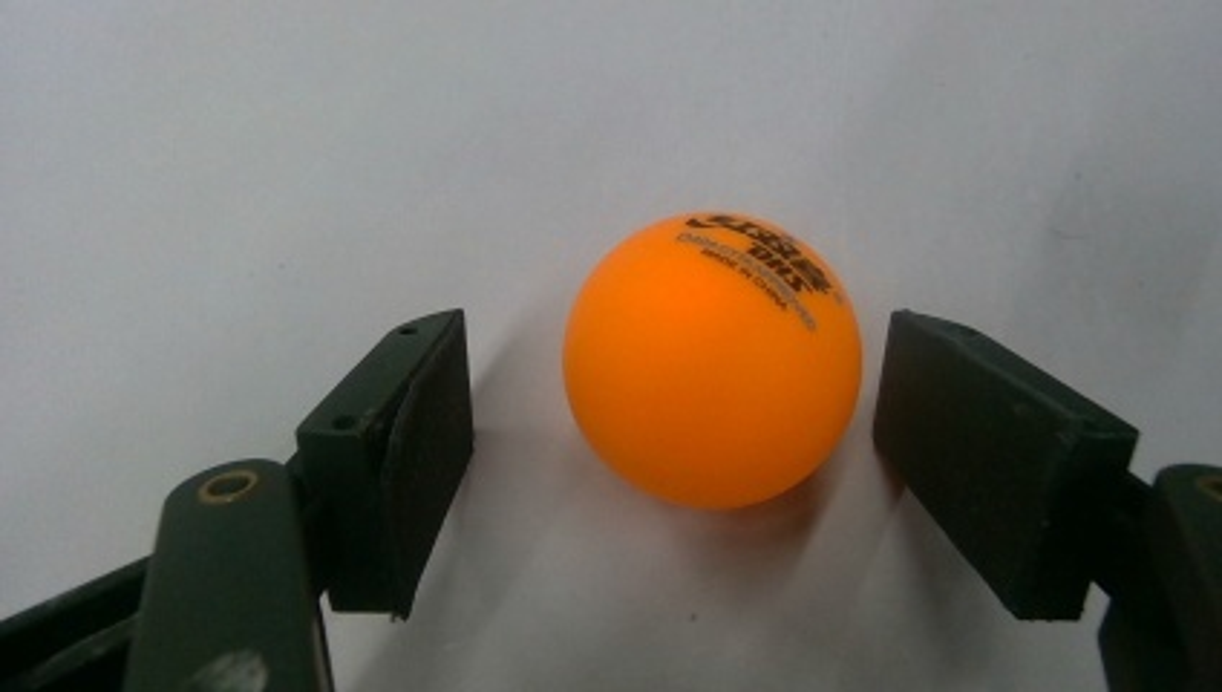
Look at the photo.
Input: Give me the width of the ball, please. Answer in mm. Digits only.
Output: 37
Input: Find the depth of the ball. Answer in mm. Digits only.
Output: 69
